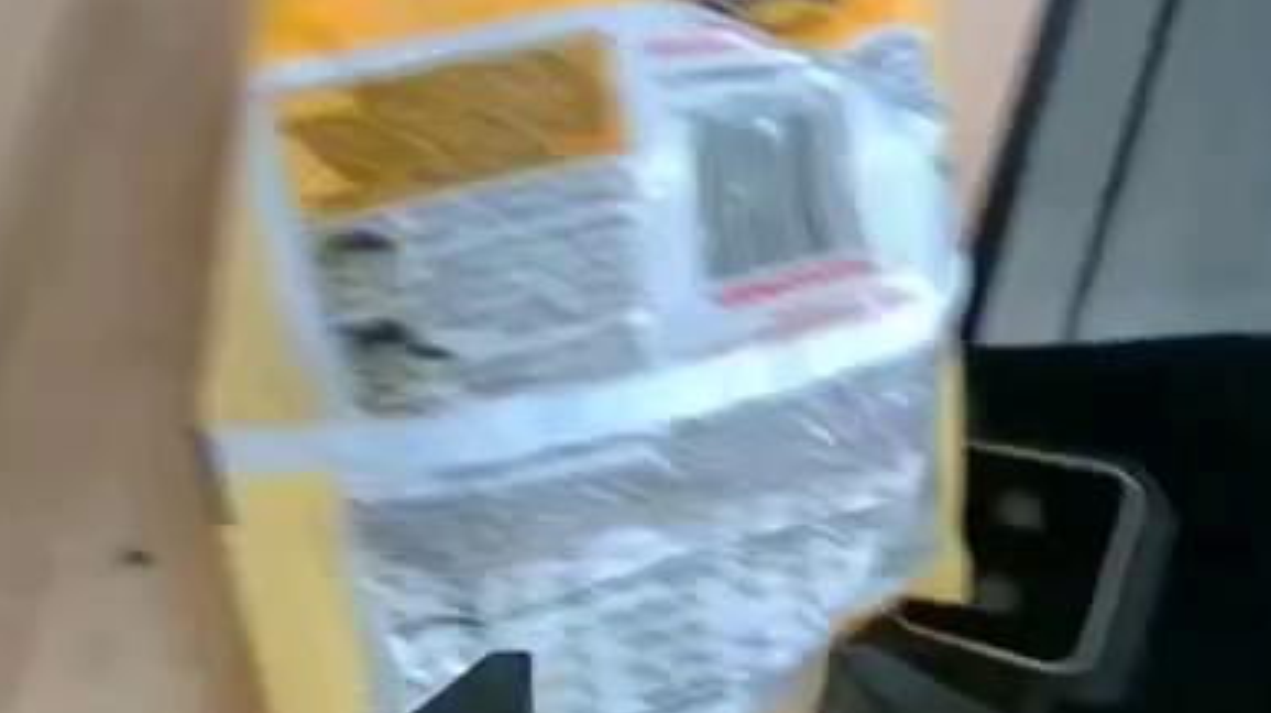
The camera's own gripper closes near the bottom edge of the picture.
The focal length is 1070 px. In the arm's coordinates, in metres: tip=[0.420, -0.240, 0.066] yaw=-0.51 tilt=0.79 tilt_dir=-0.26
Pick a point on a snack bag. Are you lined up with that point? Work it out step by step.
Snack bag: pixel (582, 338)
Where the gripper would land if lowered vertically: (493, 627)
Gap right in the image ≈ 0.010 m
Gap up in the image ≈ 0.034 m
Image right, in the arm's axes = (cos(yaw), sin(yaw)) = (cos(-0.51), sin(-0.51)) = (0.873, -0.488)
Image up, in the arm's axes = (-sin(yaw), cos(yaw)) = (0.488, 0.873)
Move = gap right · image right + gap up · image up = 0.010 · (0.873, -0.488) + 0.034 · (0.488, 0.873) = (0.025, 0.025) m
Goal = tip + move = (0.420, -0.240) + (0.025, 0.025) = (0.445, -0.215) m
Distance to move = √(0.025² + 0.025²) = 0.035 m
Lined up (within 0.02 m)? 0.035 ≥ 0.02, so no
